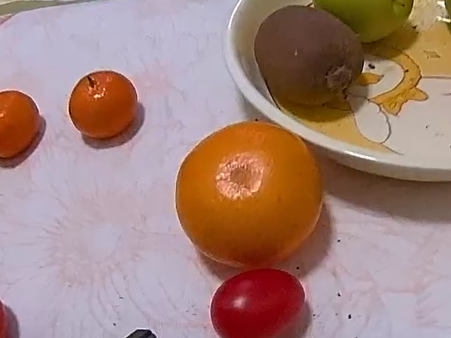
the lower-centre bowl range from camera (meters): 0.25
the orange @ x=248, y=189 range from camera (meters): 0.19
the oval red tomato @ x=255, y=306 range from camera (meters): 0.18
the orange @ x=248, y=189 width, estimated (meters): 0.06
